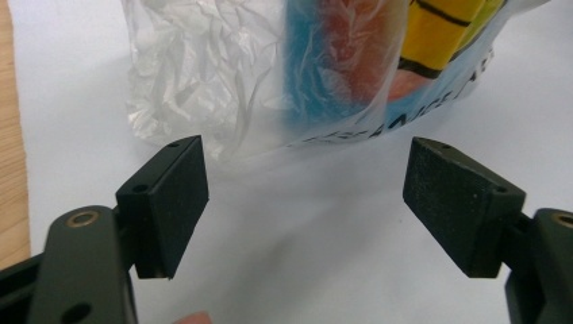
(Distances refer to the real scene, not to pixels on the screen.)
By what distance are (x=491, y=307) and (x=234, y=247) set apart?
0.12 metres

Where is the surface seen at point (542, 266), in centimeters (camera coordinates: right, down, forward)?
(5.2, 2.1, 5.9)

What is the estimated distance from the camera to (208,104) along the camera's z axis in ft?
0.59

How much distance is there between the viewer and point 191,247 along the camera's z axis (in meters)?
0.15

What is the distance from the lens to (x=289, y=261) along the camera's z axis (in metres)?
0.14

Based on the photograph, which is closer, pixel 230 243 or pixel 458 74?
pixel 230 243

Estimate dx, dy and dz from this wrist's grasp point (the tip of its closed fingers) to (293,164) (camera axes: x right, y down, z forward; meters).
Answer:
(0.000, 0.006, 0.068)

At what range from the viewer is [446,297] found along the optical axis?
0.13 meters

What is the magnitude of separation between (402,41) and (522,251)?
103 mm

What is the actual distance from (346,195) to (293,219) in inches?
1.30

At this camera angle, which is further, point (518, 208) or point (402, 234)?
point (402, 234)

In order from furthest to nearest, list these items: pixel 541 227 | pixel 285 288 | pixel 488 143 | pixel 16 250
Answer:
pixel 488 143, pixel 16 250, pixel 285 288, pixel 541 227

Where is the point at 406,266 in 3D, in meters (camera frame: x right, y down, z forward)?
(0.058, 0.050, 0.141)

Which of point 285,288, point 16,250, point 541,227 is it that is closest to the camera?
point 541,227

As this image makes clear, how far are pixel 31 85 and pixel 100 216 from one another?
22.3 cm

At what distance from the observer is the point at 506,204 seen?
0.236ft

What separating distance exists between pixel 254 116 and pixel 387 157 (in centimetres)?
8.4

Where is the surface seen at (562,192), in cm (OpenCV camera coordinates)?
(16.0, 1.7, 16.9)

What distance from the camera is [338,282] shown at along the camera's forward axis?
13.6 centimetres

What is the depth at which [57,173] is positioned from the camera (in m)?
0.17

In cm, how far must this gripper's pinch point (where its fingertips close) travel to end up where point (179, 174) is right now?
4.3

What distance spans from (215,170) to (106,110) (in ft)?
0.33

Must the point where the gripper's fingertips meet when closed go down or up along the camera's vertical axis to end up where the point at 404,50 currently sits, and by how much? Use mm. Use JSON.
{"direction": "up", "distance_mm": 50}

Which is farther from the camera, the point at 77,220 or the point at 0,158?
the point at 0,158

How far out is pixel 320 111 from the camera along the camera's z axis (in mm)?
152

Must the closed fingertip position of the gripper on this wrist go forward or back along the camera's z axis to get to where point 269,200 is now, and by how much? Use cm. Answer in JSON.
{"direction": "forward", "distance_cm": 5.5}

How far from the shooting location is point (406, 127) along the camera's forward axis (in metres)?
0.20
